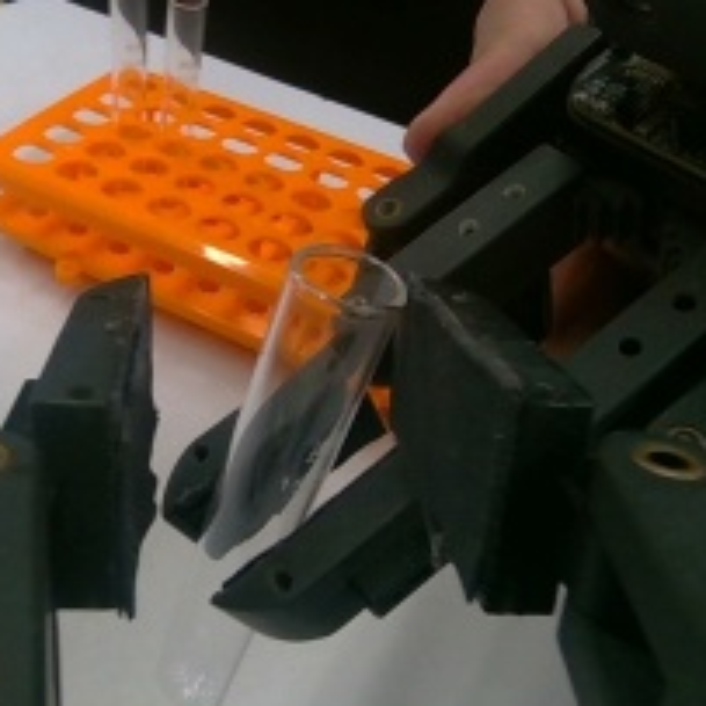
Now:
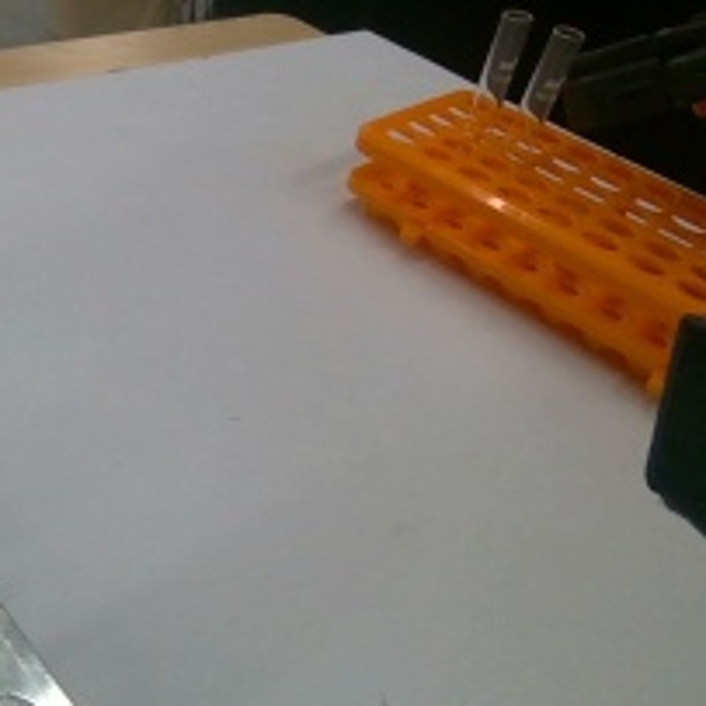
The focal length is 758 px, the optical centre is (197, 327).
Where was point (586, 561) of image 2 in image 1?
[284, 694]
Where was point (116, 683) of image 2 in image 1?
out of view
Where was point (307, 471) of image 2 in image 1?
out of view
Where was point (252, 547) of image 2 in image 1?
out of view
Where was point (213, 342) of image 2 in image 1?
out of view
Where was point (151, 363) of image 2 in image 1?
out of view
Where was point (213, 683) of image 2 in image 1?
out of view
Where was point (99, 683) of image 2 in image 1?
out of view
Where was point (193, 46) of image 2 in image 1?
out of view
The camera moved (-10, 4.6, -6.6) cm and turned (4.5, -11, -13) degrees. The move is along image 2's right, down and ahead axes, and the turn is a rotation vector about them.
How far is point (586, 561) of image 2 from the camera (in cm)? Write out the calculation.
Same point in image 1: (284, 694)
Lens distortion: small
Without the rotation = (284, 694) rotated by (-4.5, 11, 13) degrees = (342, 812)
Shift in y = 812 - 561 = 251 px
Pixels from centre = 812 - 327 = 485 px
Depth = (focal length * move down - pixels from centre * move ahead) / shift = (758 * 4.6 - 485 * (-6.6)) / 251 = (3486.8 - (-3201)) / 251 = 6687.8 / 251 = 26.6 cm
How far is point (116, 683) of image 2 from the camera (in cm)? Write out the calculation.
Same point in image 1: out of view, so can't triangulate
Depth ~ 20.9 cm
